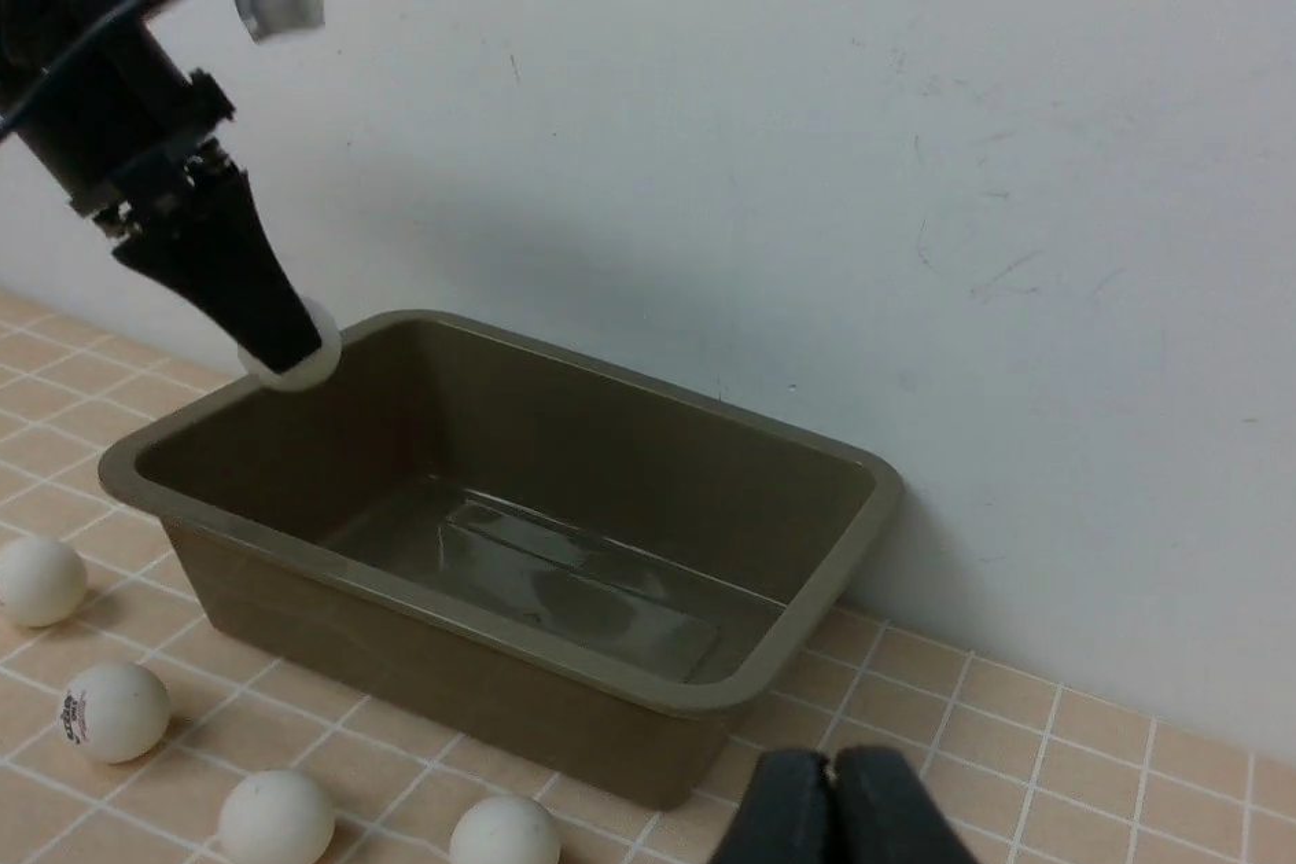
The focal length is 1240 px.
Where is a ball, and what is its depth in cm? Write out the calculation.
Pixel: (114, 712)
Edge pixels: (79, 674), (151, 746)
Span in the image = sqrt((151 - 79)^2 + (746 - 674)^2) = 102 px
Actual span: about 3.9 cm
Depth = focal length * actual span / span in the image = 1240 * 3.9 / 102 = 47.4 cm
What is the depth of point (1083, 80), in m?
0.513
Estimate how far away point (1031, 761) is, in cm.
58.8
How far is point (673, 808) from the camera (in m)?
0.524
